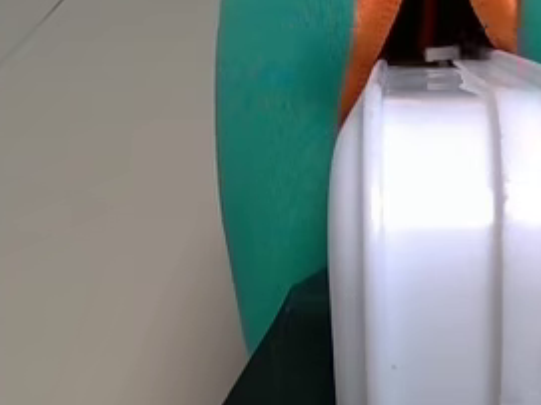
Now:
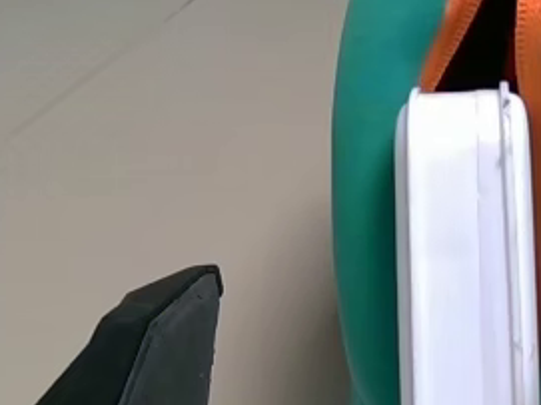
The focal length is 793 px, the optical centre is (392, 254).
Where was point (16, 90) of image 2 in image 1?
out of view
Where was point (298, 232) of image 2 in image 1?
[211, 264]
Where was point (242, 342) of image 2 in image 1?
out of view
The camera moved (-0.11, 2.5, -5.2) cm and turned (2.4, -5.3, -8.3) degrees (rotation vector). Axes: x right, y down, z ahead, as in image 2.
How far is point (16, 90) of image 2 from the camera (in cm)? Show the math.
Match in image 1: out of view, so can't triangulate
Estimated depth ≈ 59.8 cm
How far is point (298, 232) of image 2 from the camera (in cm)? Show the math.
Match in image 1: (211, 264)
Lens distortion: small
Corrected for the turn = (211, 264) rotated by (-2.4, 5.3, 8.3) degrees = (285, 276)
Parallax in y = 276 - 232 = 44 px
Pixels from centre = 276 - 254 = 22 px
Depth = (focal length · move down - pixels from centre · move ahead) / parallax = (793 · 2.5 - 22 · (-5.2)) / 44 = (1982.5 - (-114.4)) / 44 = 2096.9 / 44 = 47.7 cm
